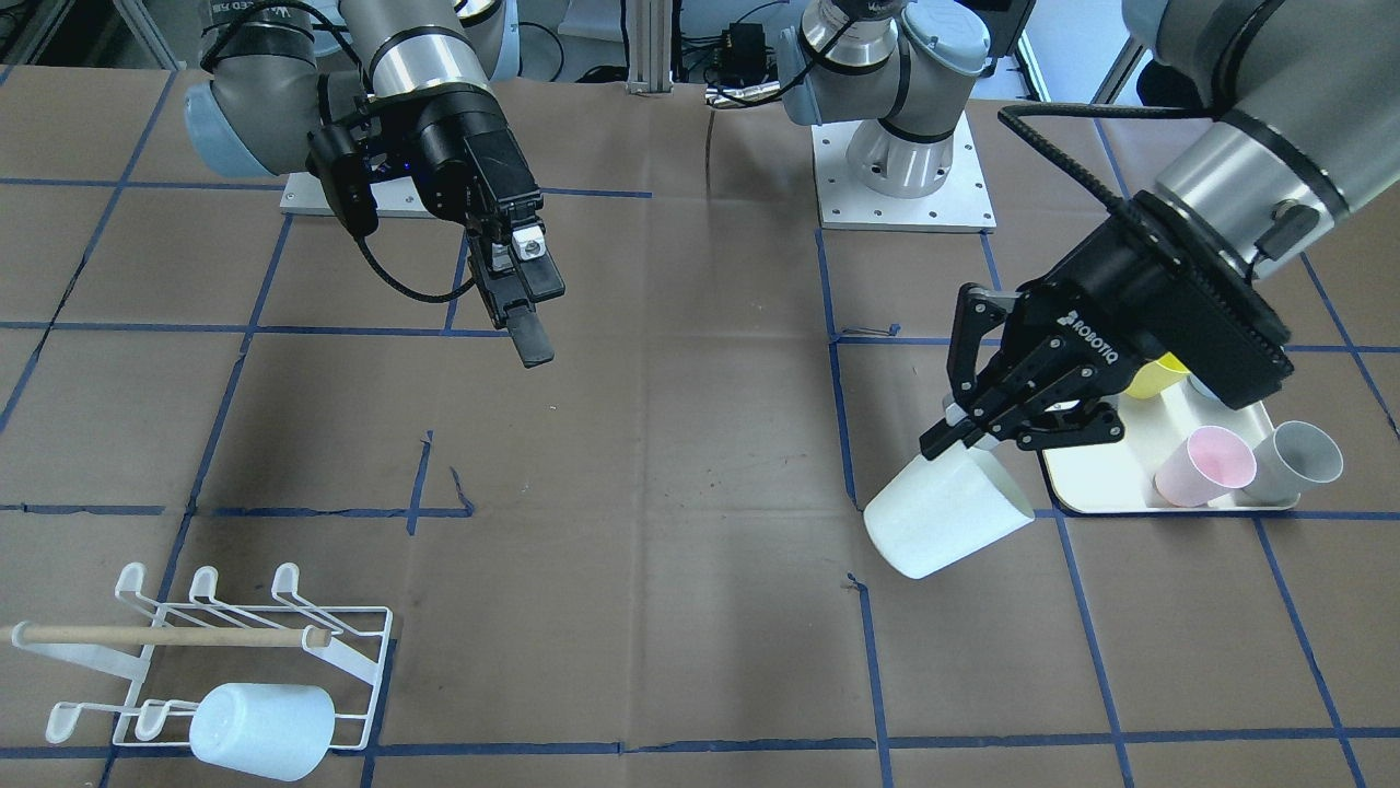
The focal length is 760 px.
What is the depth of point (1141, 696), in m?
0.78
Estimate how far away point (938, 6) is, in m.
0.95
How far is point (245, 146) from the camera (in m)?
0.60
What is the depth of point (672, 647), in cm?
78.2
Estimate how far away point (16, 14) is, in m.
2.30
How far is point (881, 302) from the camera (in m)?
1.02
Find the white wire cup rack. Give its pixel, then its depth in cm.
(190, 652), 75.3 cm
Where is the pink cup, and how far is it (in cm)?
(1214, 462), 87.3 cm
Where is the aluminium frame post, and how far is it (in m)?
(649, 22), 1.090 m
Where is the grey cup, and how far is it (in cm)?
(1295, 456), 88.0 cm
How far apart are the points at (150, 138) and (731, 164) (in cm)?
84.1
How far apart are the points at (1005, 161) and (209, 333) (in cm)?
113.0
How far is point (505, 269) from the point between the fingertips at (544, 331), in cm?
6.1
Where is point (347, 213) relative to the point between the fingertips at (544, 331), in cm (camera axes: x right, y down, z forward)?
-13.6, -8.0, 1.9
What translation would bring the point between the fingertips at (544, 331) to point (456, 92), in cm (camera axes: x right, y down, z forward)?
-6.1, -15.9, 1.4
